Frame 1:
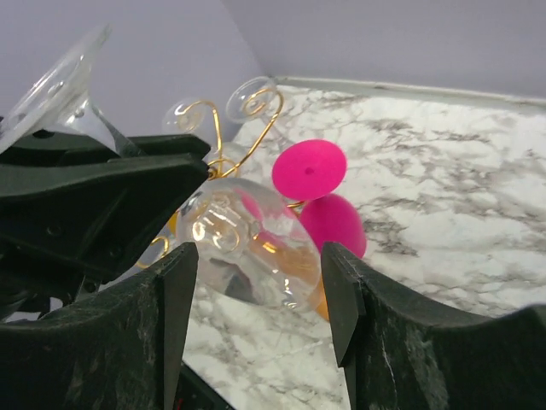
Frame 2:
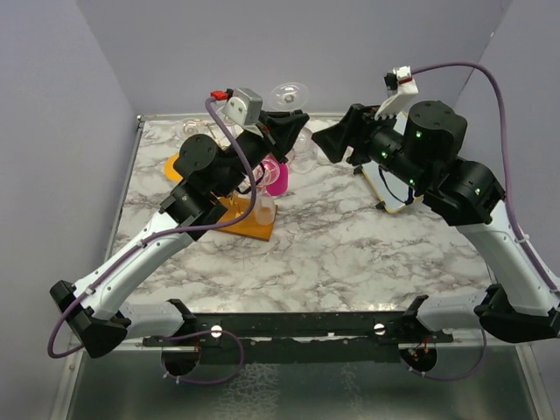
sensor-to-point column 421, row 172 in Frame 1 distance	0.63 m
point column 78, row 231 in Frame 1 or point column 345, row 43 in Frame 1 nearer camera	point column 78, row 231 in Frame 1
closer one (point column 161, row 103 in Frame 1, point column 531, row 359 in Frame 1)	point column 531, row 359 in Frame 1
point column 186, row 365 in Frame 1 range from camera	0.66 m
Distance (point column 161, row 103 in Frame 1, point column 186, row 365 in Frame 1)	0.57 m
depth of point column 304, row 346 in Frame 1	0.58 m
